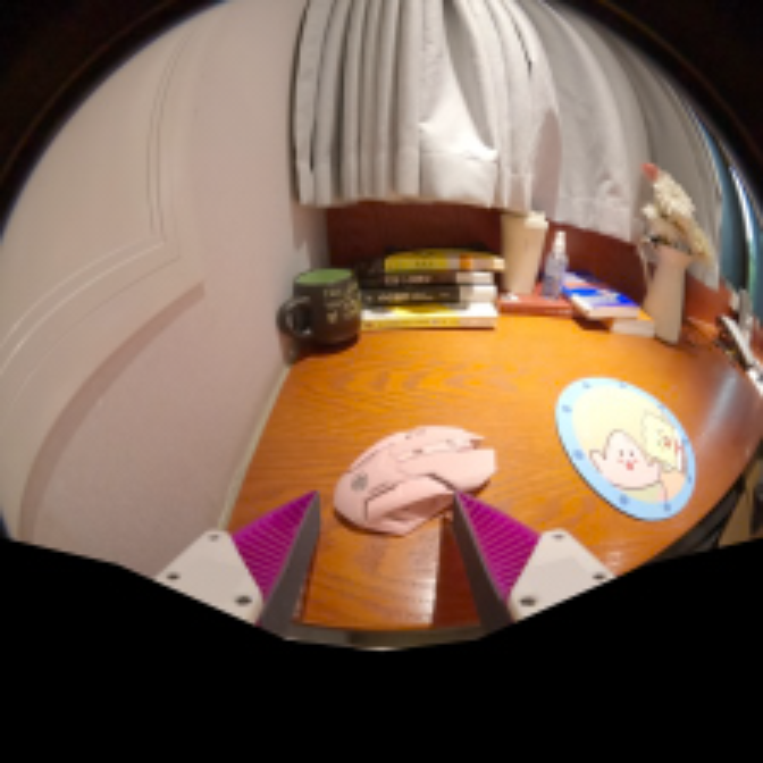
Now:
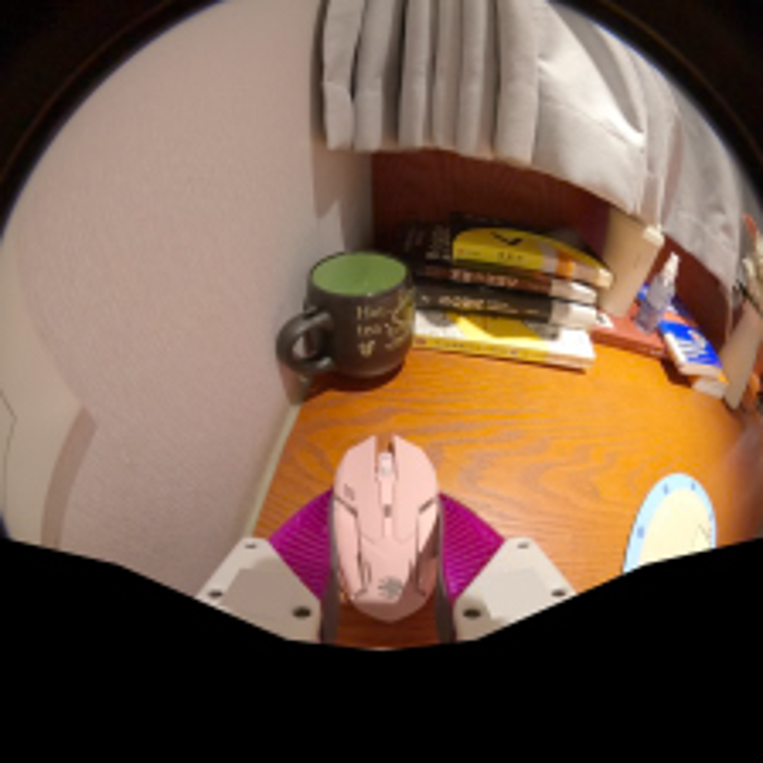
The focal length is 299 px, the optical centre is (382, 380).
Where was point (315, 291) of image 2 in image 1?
[297, 287]
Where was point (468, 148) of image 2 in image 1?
[381, 195]
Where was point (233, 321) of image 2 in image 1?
[257, 290]
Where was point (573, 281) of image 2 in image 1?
[474, 270]
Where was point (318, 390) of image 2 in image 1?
[303, 355]
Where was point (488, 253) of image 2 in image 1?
[409, 263]
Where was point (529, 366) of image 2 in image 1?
[449, 331]
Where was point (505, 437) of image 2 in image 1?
[432, 365]
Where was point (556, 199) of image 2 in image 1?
[463, 221]
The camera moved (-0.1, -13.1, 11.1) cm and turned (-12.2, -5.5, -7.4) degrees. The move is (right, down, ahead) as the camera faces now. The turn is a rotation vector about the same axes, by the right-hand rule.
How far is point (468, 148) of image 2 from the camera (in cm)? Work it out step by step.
In image 1: (381, 195)
Lens distortion: too large to triangulate
Depth by eye ≈ 17.0 cm
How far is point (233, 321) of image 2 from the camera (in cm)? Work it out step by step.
In image 1: (257, 290)
Lens distortion: too large to triangulate
Depth by eye ≈ 15.3 cm
